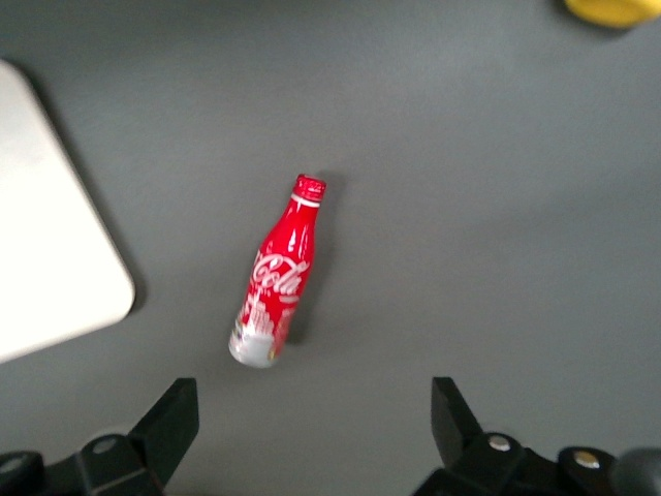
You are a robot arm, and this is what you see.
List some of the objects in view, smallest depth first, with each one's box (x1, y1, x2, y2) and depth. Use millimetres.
1. red coca-cola bottle: [229, 175, 325, 368], 353 mm
2. white rectangular board: [0, 60, 134, 363], 414 mm

